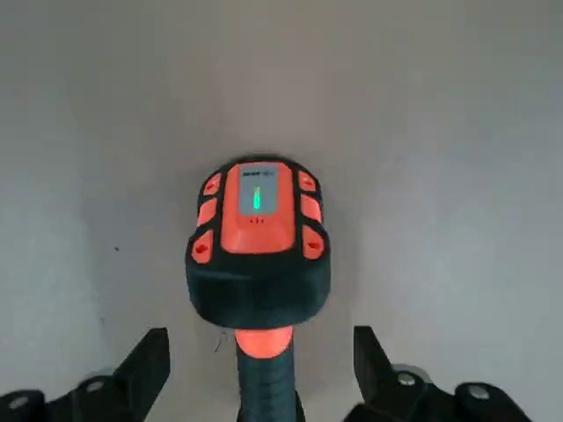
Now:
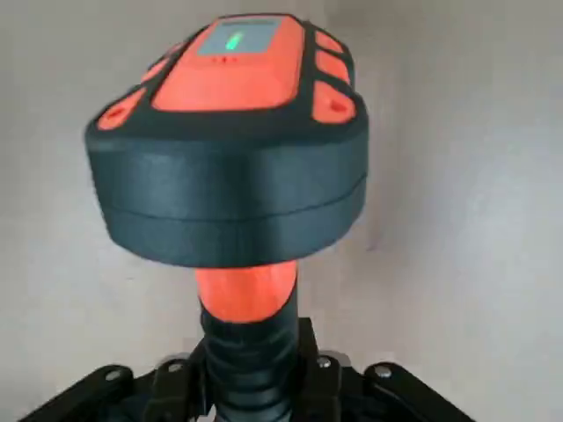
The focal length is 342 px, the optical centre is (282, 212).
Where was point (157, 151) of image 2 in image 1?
moved
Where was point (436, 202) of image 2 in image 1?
hidden
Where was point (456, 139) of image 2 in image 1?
hidden
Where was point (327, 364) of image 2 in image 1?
on the gripper
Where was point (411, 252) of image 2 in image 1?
hidden
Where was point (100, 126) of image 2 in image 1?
on the gripper
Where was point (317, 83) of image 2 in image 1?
moved
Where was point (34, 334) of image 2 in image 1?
out of view
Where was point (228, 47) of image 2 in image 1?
moved
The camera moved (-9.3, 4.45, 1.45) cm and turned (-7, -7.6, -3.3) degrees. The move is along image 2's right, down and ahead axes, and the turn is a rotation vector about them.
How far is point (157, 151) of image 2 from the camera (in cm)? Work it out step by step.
In image 1: it moved, so can't triangulate
Depth by eye ≈ 6.2 cm
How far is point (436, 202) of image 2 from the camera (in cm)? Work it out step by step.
In image 1: hidden, so can't triangulate
Depth by eye ≈ 23.4 cm
